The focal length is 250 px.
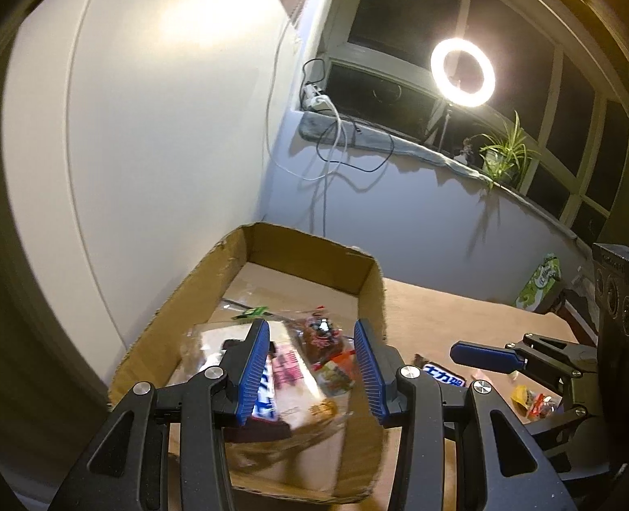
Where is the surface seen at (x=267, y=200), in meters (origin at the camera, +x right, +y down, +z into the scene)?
(-0.134, -0.157, 0.694)

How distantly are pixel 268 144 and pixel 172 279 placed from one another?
1.305 feet

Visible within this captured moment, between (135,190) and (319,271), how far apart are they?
230 millimetres

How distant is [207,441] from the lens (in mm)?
46

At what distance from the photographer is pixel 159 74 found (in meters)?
0.110

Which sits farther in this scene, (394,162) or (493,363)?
(394,162)

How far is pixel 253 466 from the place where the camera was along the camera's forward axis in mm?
127

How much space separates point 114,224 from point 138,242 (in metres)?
0.036

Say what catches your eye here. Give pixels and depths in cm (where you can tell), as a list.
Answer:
- brown chocolate bar [264, 401]: 12.4 cm
- bagged sandwich [294, 377]: 16.9 cm
- green carton [540, 281]
- cardboard box [374, 291]: 26.5 cm
- red-brown packet [321, 336]: 21.1 cm

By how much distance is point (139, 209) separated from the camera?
0.484 ft

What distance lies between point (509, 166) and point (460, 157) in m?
0.671

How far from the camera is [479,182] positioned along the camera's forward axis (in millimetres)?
646

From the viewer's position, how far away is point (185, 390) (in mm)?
63

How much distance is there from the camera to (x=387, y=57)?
100.6cm

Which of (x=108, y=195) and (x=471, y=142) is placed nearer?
(x=108, y=195)

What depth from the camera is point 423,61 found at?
1004 mm

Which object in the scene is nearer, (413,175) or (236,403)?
(236,403)

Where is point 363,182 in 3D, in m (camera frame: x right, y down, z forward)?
(0.141, -0.210, 0.687)
